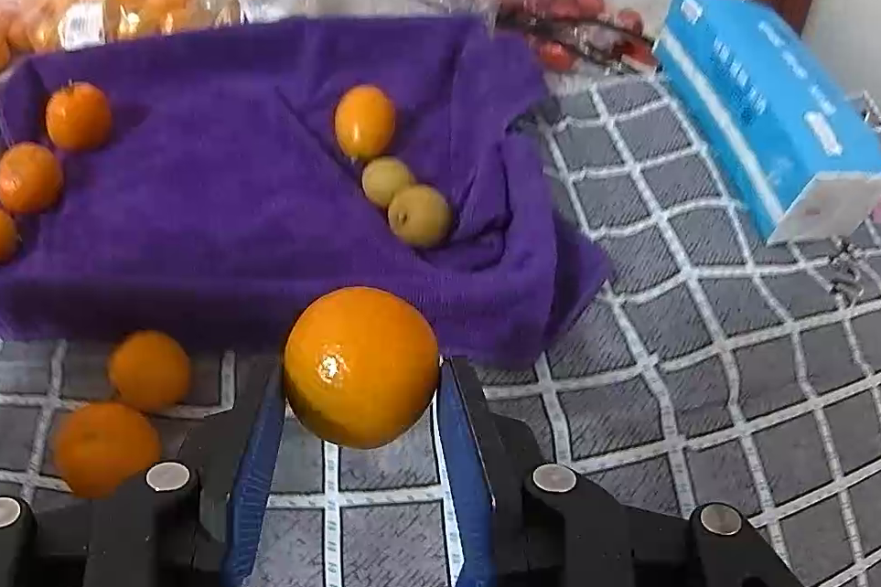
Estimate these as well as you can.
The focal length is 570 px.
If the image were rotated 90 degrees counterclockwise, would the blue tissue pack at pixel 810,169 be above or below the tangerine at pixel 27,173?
above
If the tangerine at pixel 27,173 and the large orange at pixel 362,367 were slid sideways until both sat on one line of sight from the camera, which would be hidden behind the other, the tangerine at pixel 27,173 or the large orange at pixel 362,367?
the tangerine
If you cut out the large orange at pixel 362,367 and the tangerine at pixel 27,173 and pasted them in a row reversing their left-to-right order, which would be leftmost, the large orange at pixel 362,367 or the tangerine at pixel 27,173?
the large orange
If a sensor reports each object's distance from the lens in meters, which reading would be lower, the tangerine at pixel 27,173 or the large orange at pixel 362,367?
the large orange
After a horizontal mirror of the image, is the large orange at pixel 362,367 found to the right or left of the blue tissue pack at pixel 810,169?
right
